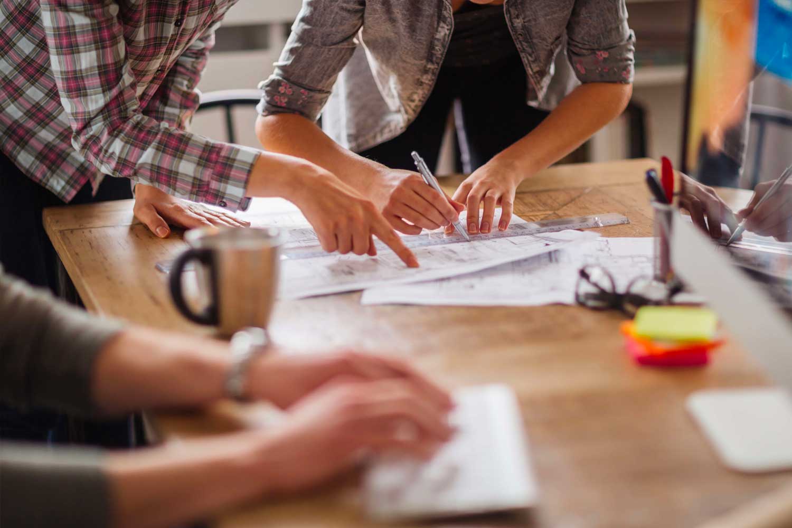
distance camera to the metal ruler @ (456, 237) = 5 ft
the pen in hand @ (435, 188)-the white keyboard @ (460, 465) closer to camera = the white keyboard
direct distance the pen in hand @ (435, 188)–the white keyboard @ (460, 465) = 2 ft
